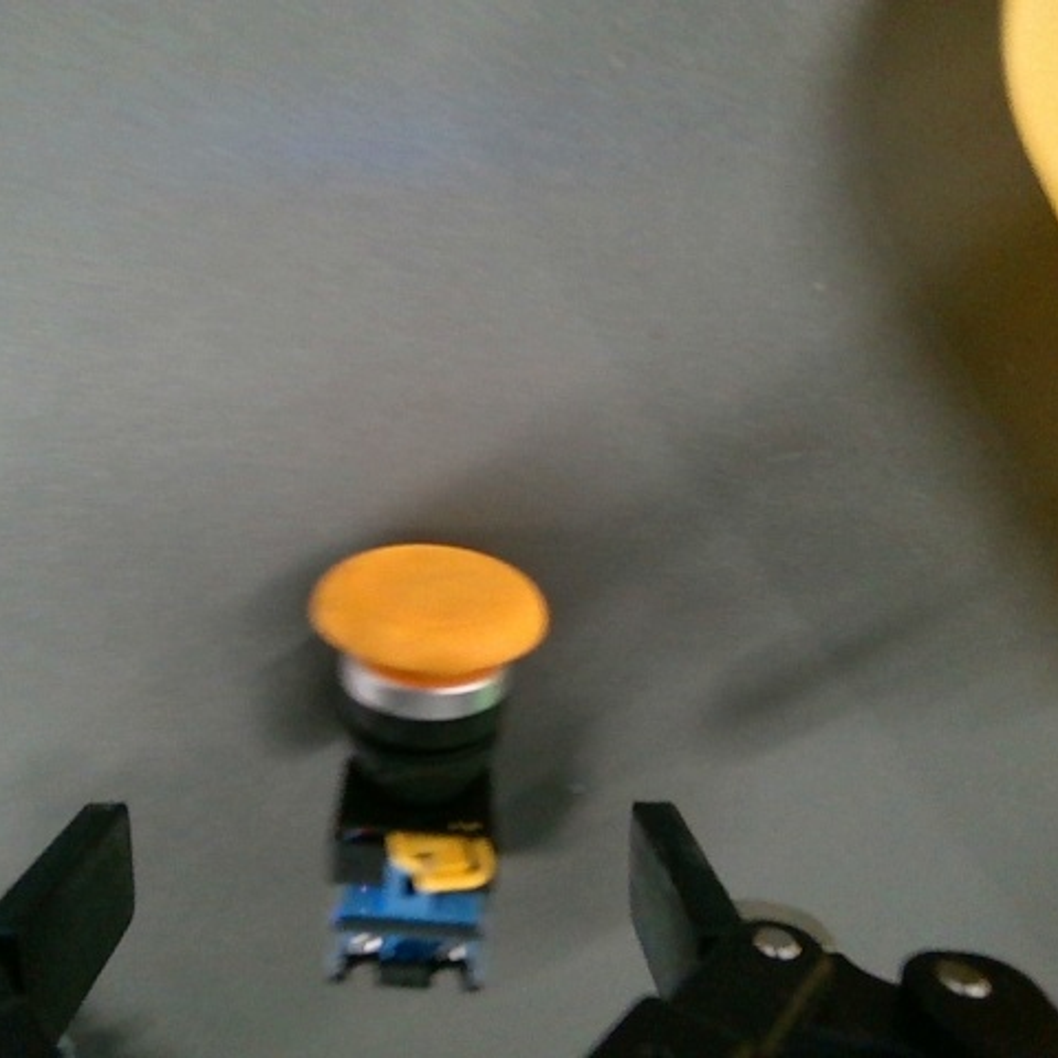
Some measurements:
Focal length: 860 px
What gripper opening do I need for the orange-yellow-capped button at [437, 616]? A rough figure will do.

4 centimetres.

